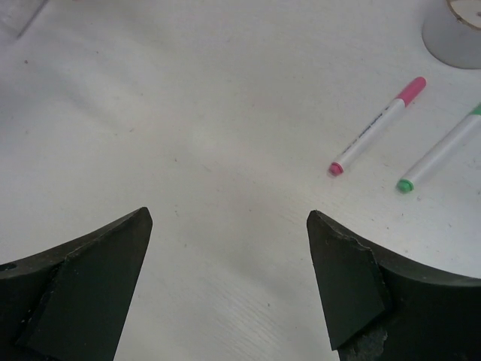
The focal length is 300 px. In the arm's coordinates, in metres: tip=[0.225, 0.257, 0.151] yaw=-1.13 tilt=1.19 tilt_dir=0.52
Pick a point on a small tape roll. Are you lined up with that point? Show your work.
Small tape roll: pixel (452, 28)
Going straight down, the gripper lands at: (262, 243)
Error right in the image ≈ 0.174 m
Error up in the image ≈ 0.176 m
Image right, in the arm's axes = (cos(yaw), sin(yaw)) = (cos(-1.13), sin(-1.13)) = (0.427, -0.904)
Image up, in the arm's axes = (-sin(yaw), cos(yaw)) = (0.904, 0.427)
Move = error right × image right + error up × image up = 0.174 × (0.427, -0.904) + 0.176 × (0.904, 0.427) = (0.233, -0.082) m
Target = tip + move = (0.225, 0.257) + (0.233, -0.082) = (0.458, 0.175) m
Distance to move = √(0.233² + (-0.082)²) = 0.247 m
Lined up (within 0.02 m)? 0.247 ≥ 0.02, so no
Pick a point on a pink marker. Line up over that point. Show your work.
Pink marker: pixel (393, 110)
Going straight down, the gripper lands at: (262, 243)
Error right in the image ≈ 0.126 m
Error up in the image ≈ 0.116 m
Image right, in the arm's axes = (cos(yaw), sin(yaw)) = (cos(-1.13), sin(-1.13)) = (0.427, -0.904)
Image up, in the arm's axes = (-sin(yaw), cos(yaw)) = (0.904, 0.427)
Move = error right × image right + error up × image up = 0.126 × (0.427, -0.904) + 0.116 × (0.904, 0.427) = (0.159, -0.064) m
Target = tip + move = (0.225, 0.257) + (0.159, -0.064) = (0.384, 0.193) m
Distance to move = √(0.159² + (-0.064)²) = 0.171 m
Lined up already (within 0.02 m)? 0.171 ≥ 0.02, so no
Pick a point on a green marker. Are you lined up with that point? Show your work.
Green marker: pixel (468, 127)
Going straight down, the gripper lands at: (262, 243)
Error right in the image ≈ 0.188 m
Error up in the image ≈ 0.098 m
Image right, in the arm's axes = (cos(yaw), sin(yaw)) = (cos(-1.13), sin(-1.13)) = (0.427, -0.904)
Image up, in the arm's axes = (-sin(yaw), cos(yaw)) = (0.904, 0.427)
Move = error right × image right + error up × image up = 0.188 × (0.427, -0.904) + 0.098 × (0.904, 0.427) = (0.169, -0.128) m
Target = tip + move = (0.225, 0.257) + (0.169, -0.128) = (0.394, 0.129) m
Distance to move = √(0.169² + (-0.128)²) = 0.212 m
Lined up (within 0.02 m)? 0.212 ≥ 0.02, so no
